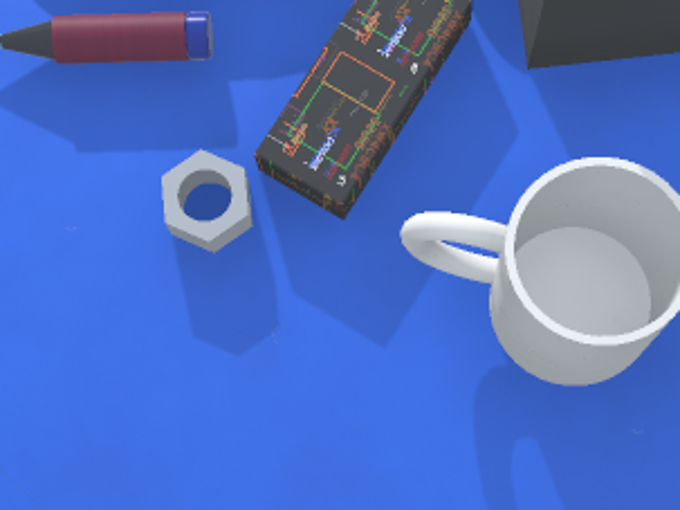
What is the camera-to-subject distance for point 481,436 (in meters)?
0.563

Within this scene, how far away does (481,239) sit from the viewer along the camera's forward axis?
509 mm

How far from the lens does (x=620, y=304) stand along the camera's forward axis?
0.570m

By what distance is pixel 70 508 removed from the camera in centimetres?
56.1

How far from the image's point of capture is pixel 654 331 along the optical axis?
488mm

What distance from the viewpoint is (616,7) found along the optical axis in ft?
1.801

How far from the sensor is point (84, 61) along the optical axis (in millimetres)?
596

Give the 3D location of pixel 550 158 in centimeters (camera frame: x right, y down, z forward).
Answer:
(8.4, -3.8, 59.0)

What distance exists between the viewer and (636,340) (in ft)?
1.604

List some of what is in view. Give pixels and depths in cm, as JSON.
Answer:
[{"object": "nut", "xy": [196, 176], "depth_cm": 58.1}, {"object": "mug", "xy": [575, 266], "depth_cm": 57.4}, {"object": "marker", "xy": [115, 39], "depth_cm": 58.9}]
